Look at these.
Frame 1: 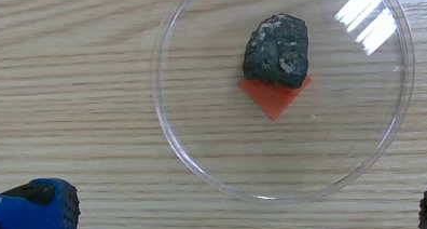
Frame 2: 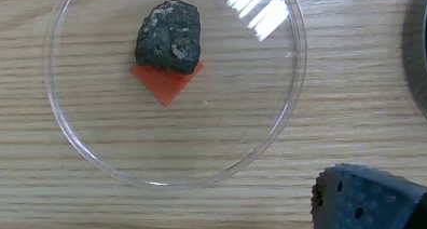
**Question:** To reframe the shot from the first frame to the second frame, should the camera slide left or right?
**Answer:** right

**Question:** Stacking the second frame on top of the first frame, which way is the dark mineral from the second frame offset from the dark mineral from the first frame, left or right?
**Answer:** left

